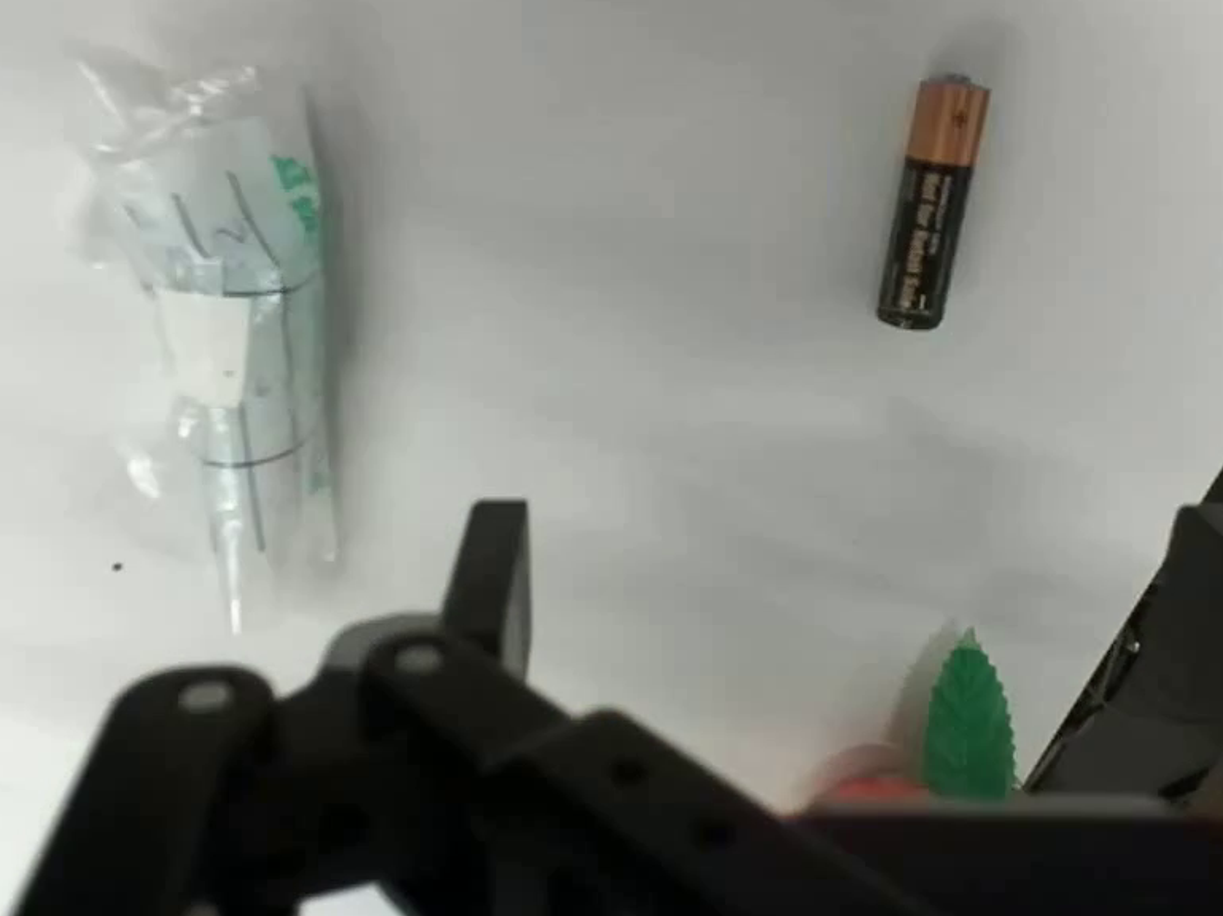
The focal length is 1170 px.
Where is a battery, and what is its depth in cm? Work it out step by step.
Location: (951, 105)
Endpoints: (904, 328), (958, 74)
Size in the image = √((958 − 904)² + (328 − 74)²) = 260 px
Real size ≈ 5.1 cm
Depth = focal length × real size / size in the image = 1170 × 5.1 / 260 = 22.9 cm
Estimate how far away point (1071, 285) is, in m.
0.263
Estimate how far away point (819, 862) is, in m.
0.077
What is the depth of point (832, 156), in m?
0.242
